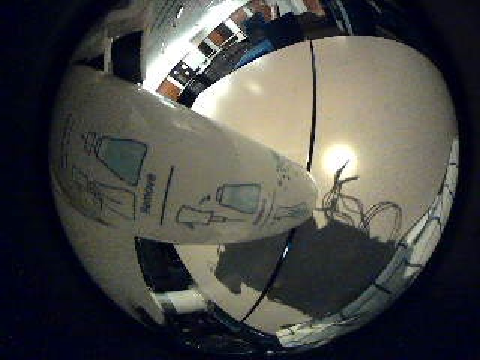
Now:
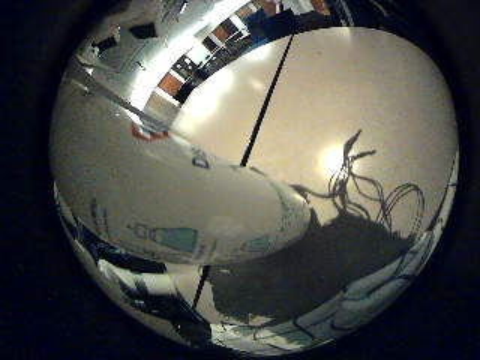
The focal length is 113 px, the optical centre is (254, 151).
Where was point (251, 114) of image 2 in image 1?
[301, 117]
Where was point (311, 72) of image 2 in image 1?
[346, 82]
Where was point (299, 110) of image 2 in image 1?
[348, 115]
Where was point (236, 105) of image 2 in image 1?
[275, 108]
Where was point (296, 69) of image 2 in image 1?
[330, 77]
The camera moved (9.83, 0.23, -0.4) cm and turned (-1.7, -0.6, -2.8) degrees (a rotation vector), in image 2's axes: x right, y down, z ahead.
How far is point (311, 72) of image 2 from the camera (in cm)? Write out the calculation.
In image 1: (346, 82)
Lens distortion: too large to triangulate
Depth ≈ 16.4 cm
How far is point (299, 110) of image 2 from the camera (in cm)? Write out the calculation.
In image 1: (348, 115)
Lens distortion: too large to triangulate
Depth ≈ 14.8 cm
